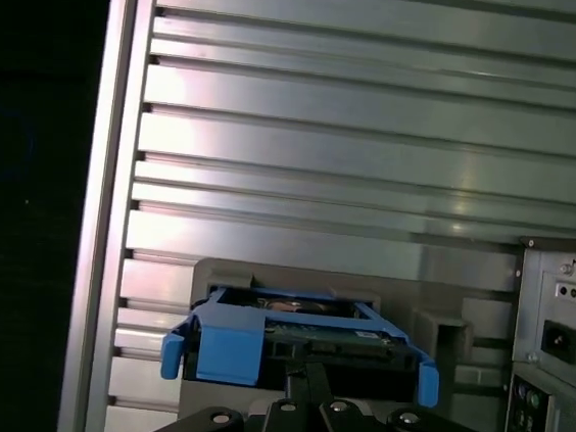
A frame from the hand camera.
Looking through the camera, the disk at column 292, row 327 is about 20.0 centimeters away.
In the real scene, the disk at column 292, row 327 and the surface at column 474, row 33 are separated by 29.1 centimeters, point to point.
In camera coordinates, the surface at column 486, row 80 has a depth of 33.6 centimeters.
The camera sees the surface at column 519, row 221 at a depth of 33.6 centimeters.
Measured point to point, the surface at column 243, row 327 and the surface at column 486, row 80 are 29.3 centimeters apart.
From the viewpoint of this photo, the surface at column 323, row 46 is 33.2 centimeters away.
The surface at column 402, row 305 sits 32.6 centimeters from the camera.
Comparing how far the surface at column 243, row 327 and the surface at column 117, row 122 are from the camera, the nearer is the surface at column 243, row 327.
